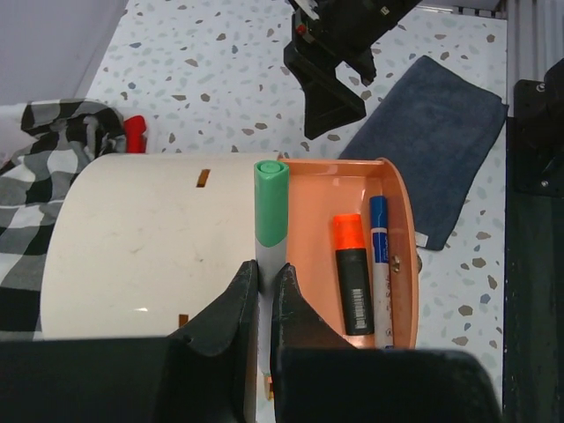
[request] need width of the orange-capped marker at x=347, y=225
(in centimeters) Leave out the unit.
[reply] 2.5
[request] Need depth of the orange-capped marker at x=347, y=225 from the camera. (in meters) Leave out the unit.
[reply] 0.306
